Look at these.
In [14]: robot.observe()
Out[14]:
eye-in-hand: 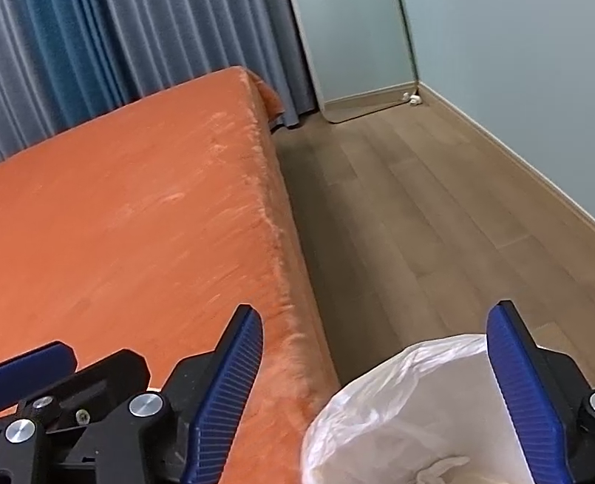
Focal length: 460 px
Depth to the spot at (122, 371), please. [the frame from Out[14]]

149 mm

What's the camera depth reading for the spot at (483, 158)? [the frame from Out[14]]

1551 mm

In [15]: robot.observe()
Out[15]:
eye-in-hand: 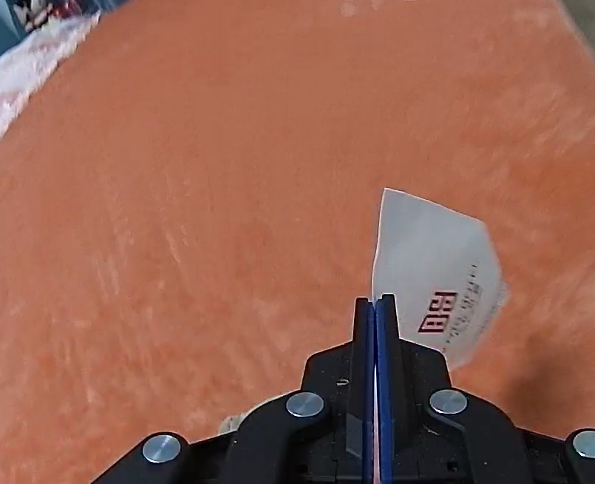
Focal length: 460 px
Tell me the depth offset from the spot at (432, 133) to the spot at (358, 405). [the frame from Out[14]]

-1414 mm

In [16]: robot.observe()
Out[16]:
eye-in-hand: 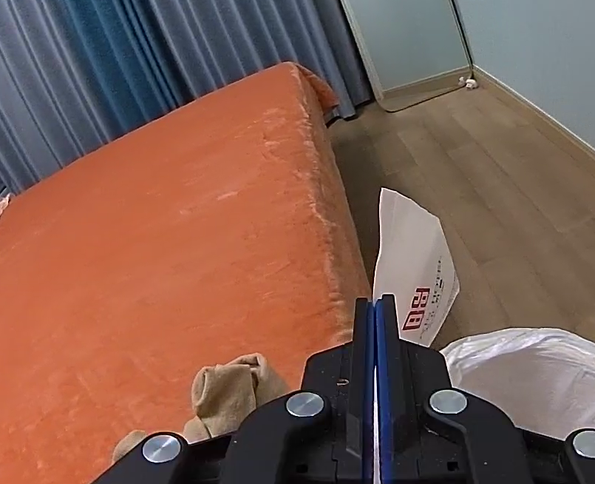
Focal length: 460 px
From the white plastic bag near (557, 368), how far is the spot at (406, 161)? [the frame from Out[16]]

1388 mm

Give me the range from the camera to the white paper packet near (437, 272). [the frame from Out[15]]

153 mm

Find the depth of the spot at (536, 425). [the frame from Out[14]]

81 mm

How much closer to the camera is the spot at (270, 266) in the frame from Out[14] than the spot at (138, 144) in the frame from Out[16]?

822 mm

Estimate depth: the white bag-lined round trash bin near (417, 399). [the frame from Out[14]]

419 mm

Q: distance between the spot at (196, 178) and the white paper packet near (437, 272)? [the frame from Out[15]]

384 mm

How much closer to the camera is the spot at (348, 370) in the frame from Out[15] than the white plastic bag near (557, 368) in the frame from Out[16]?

259 mm

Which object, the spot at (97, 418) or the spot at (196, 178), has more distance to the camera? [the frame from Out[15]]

The spot at (196, 178)

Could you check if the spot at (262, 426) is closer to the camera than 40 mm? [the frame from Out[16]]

No

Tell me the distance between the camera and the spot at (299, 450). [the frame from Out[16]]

79 mm

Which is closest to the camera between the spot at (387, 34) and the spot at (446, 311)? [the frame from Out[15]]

The spot at (446, 311)

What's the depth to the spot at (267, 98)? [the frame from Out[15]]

525 mm

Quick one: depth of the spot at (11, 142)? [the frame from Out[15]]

1065 mm

